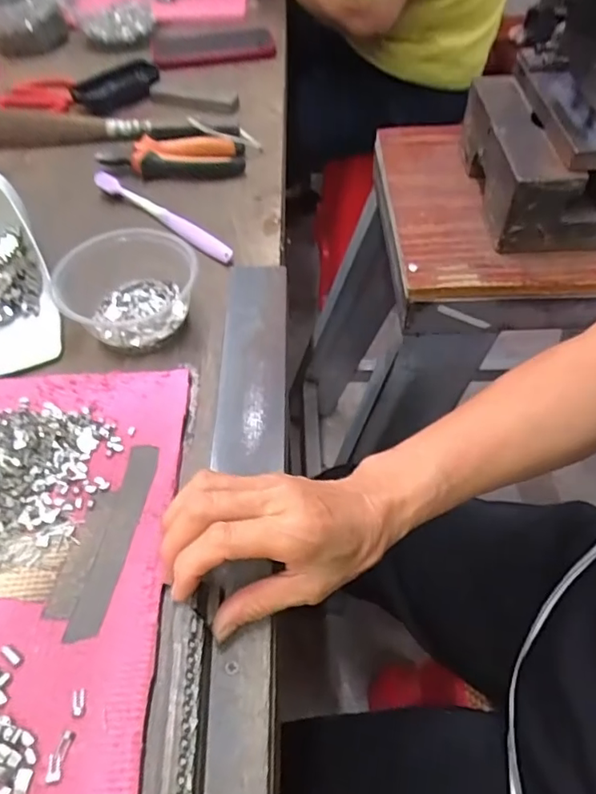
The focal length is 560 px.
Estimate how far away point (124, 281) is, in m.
0.420
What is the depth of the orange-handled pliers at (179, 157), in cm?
58.8
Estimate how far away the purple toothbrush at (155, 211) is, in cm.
53.7
